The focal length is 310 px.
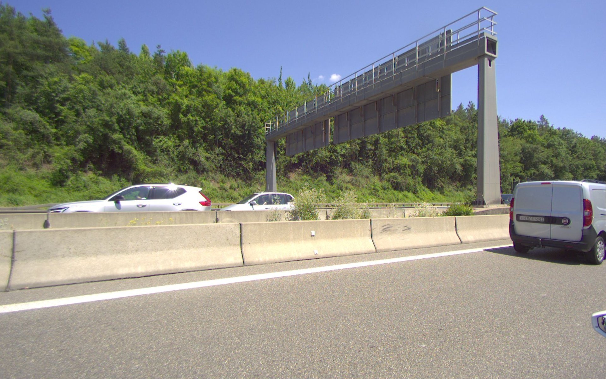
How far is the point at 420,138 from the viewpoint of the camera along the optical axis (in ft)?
174

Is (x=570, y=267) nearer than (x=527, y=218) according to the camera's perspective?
Yes

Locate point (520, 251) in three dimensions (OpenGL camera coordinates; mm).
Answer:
(5623, -1500, -8112)

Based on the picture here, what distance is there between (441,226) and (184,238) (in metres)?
7.50

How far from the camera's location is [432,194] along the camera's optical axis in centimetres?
4614

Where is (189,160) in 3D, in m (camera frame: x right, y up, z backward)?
(-13.40, 3.50, -35.90)

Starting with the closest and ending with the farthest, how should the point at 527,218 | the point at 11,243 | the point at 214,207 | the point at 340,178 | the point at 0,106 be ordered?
the point at 11,243, the point at 527,218, the point at 214,207, the point at 0,106, the point at 340,178

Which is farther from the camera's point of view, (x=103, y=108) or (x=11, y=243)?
(x=103, y=108)

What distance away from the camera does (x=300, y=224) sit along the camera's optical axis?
280 inches

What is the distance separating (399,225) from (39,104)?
3495 centimetres

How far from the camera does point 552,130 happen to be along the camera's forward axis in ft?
245

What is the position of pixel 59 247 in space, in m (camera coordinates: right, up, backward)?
(-3.90, -0.85, -4.93)

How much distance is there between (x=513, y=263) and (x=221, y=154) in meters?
33.3

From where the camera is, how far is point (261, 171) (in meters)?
37.8

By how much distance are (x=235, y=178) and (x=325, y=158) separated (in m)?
14.8

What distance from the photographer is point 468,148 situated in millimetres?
57236

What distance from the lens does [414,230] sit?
8.99 metres

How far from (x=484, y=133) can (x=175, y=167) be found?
28.5 m

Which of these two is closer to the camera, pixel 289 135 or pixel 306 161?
pixel 289 135

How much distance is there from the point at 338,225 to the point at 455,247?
11.3ft

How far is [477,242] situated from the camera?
9.59 meters

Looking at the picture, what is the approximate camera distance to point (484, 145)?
12343 mm

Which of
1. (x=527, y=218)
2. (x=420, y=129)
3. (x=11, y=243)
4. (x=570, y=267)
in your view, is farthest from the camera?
(x=420, y=129)
